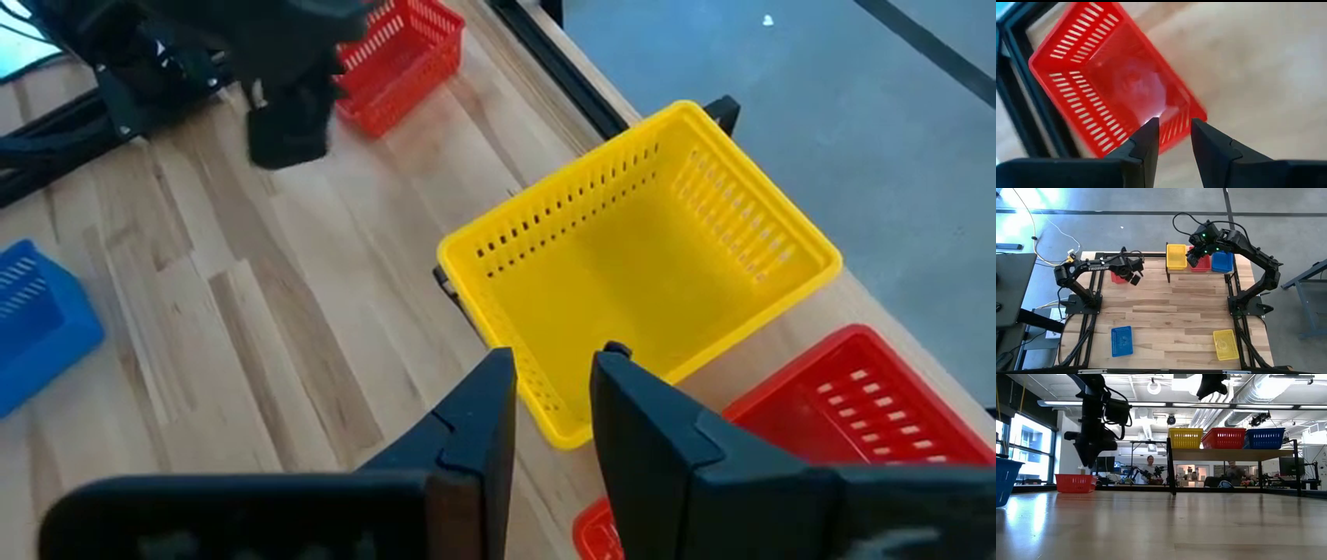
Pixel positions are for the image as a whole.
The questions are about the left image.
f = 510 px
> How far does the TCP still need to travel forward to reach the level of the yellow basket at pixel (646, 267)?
7.4in.
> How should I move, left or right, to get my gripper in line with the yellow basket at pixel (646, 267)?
Right.
